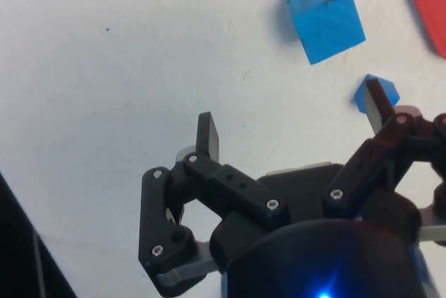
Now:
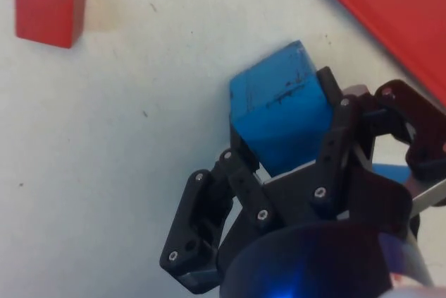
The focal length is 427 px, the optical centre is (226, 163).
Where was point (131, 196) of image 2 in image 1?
[187, 61]
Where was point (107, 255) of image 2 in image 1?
[150, 108]
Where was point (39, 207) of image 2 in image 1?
[114, 53]
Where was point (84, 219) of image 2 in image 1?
[145, 72]
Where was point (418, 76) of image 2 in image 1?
[421, 13]
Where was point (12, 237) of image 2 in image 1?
[81, 74]
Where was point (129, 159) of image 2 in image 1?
[198, 28]
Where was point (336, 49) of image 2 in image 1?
out of view
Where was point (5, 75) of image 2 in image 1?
out of view
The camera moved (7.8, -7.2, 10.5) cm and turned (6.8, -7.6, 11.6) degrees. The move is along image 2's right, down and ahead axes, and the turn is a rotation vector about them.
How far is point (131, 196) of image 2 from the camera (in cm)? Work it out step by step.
Same point in image 1: (187, 61)
Lens distortion: small
Without the rotation = (187, 61) rotated by (-6.8, 7.6, -11.6) degrees = (229, 117)
Disparity in x = 229 - 131 = 98 px
Pixels from centre = 229 - 226 = 3 px
Depth = (focal length * move right - pixels from centre * move ahead) / disparity = (427 * 7.8 - 3 * 10.5) / 98 = (3330.6 - 31.5) / 98 = 3299.1 / 98 = 33.7 cm
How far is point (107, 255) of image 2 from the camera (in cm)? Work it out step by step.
Same point in image 1: (150, 108)
Lens distortion: small
Without the rotation = (150, 108) rotated by (-6.8, 7.6, -11.6) degrees = (203, 170)
Disparity in x = 203 - 107 = 96 px
Pixels from centre = 203 - 226 = -23 px
Depth = (focal length * move right - pixels from centre * move ahead) / disparity = (427 * 7.8 - (-23) * 10.5) / 96 = (3330.6 - (-241.5)) / 96 = 3572.1 / 96 = 37.2 cm
